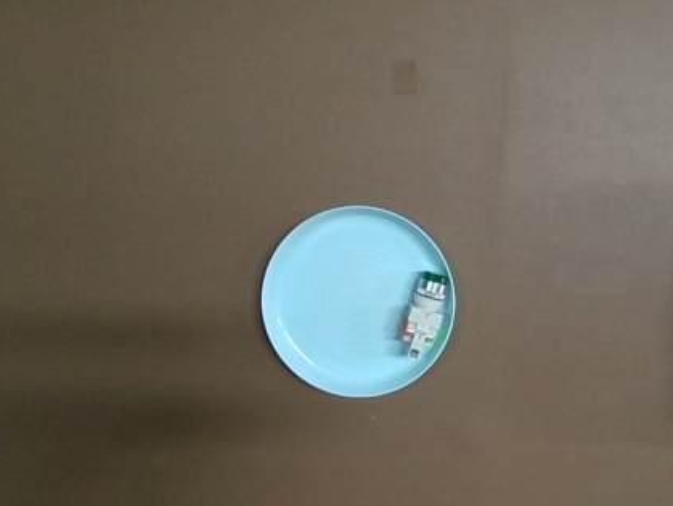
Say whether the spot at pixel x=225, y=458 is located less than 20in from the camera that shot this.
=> No
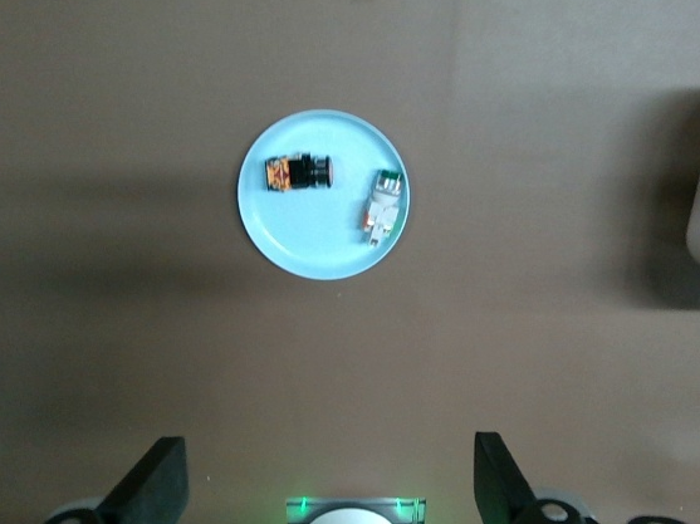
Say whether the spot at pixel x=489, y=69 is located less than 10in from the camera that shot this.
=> No
